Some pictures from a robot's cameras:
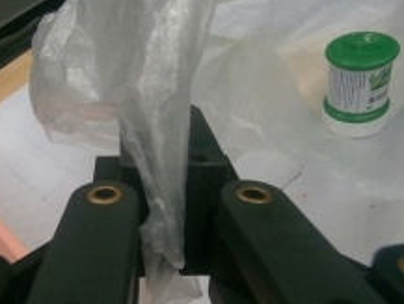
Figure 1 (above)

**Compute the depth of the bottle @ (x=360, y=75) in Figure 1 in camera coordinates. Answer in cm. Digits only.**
25.9

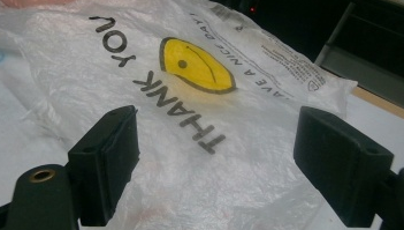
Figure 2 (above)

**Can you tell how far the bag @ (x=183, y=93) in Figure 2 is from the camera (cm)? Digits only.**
30.2

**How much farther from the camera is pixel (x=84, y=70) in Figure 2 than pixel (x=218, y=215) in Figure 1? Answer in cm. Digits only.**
21.9

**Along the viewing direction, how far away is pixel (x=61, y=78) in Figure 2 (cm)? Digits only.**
28.4

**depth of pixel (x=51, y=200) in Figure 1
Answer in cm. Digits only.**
28.8

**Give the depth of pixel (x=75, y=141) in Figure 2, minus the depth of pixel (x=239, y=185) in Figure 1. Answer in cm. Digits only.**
13.4

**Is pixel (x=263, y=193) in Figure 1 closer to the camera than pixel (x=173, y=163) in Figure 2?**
yep

